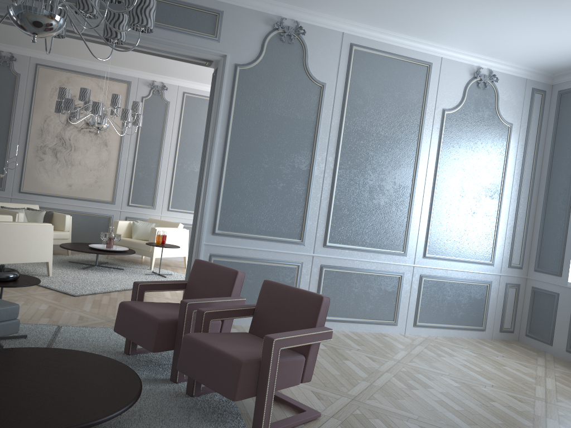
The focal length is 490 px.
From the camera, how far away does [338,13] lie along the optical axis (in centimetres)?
421

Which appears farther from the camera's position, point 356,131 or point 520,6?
point 356,131

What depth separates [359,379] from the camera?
3.23m

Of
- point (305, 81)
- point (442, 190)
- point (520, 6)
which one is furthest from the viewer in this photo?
point (442, 190)

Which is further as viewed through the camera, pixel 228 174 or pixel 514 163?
pixel 514 163

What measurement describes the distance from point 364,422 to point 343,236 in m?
2.09

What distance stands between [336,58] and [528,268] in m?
2.92

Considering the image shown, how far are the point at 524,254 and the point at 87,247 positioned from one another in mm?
4937

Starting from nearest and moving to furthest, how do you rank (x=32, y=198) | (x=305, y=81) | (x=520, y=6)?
1. (x=520, y=6)
2. (x=305, y=81)
3. (x=32, y=198)

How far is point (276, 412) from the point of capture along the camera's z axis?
2548mm

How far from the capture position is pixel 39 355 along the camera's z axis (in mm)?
2254

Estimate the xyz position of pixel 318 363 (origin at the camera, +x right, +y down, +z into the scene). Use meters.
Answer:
(0.23, 1.11, 3.45)

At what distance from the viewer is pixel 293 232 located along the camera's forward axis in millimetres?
4333

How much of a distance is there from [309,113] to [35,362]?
2936 millimetres

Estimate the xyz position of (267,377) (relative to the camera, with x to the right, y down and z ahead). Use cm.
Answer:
(-8, 77, 222)

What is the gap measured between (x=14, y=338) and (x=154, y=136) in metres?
4.78

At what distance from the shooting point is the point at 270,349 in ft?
7.29

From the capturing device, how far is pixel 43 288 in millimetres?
4605

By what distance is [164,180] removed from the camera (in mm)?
7535

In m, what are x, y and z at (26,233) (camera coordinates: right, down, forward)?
(-2.54, 0.28, 4.85)

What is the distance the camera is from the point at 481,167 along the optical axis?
16.0ft

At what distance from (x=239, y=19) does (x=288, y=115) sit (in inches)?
35.0

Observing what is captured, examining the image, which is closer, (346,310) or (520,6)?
(520,6)
